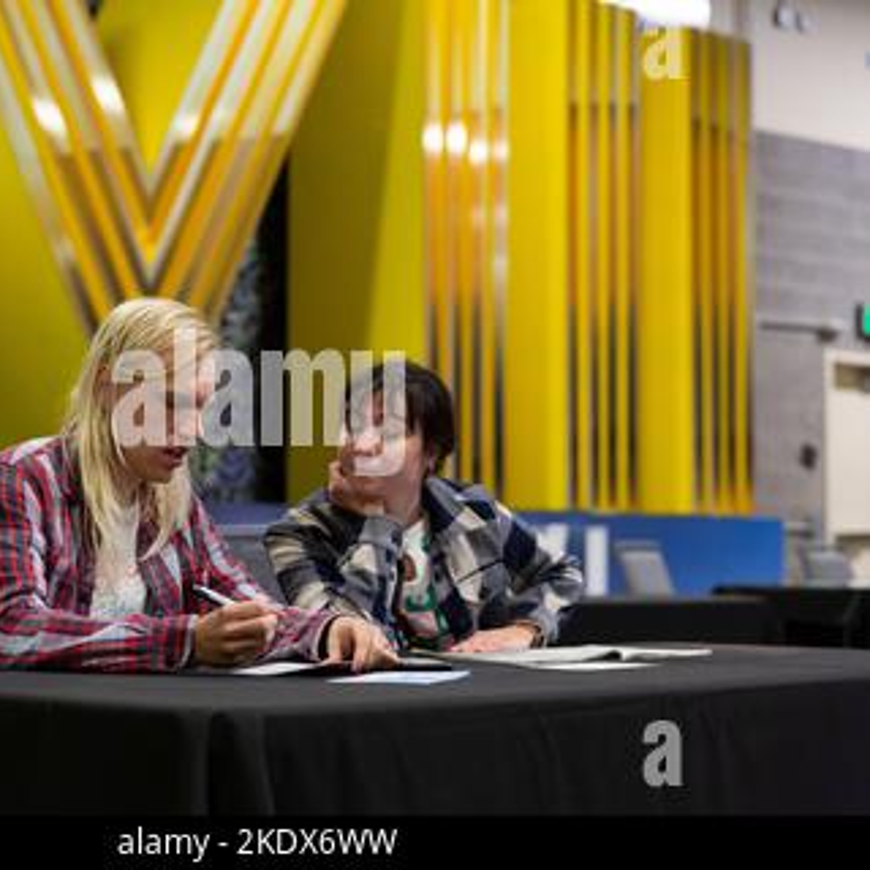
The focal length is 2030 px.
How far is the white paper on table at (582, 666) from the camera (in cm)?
229.9
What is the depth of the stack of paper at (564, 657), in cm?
244.7
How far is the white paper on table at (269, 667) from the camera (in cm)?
214.3
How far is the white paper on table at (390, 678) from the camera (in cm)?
205.6
